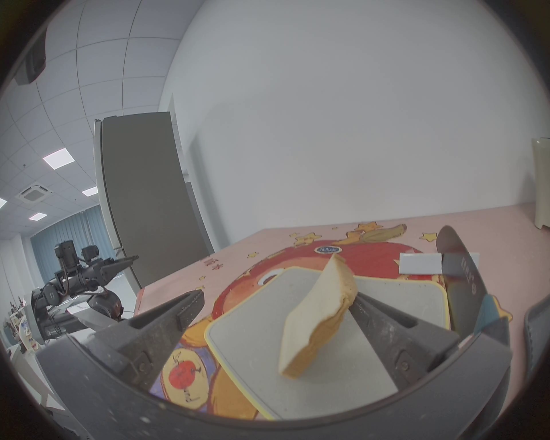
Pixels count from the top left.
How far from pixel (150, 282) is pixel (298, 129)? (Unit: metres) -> Straight line: 1.029 m.
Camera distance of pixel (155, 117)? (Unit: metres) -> Estimated at 0.669 m.
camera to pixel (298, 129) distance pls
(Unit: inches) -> It's about 17.9 in away.
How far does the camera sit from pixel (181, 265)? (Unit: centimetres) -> Maybe 77.8 cm.
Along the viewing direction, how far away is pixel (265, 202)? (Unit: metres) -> It's roughly 0.683 m from the lens.
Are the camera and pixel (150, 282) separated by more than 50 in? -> No.
